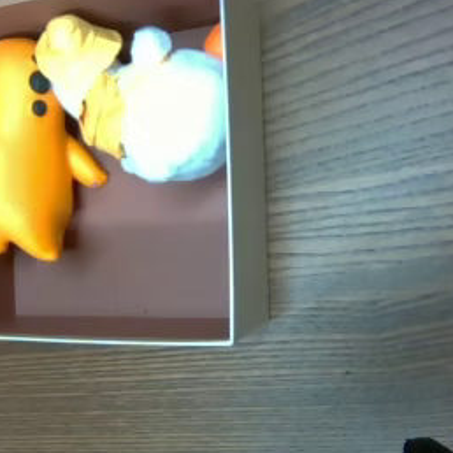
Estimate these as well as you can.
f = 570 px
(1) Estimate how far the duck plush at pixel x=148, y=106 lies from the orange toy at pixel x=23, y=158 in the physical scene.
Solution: Close to 4 inches.
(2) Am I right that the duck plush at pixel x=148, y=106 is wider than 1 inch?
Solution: Yes.
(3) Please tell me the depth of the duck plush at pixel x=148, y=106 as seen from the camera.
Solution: Close to 12 inches.
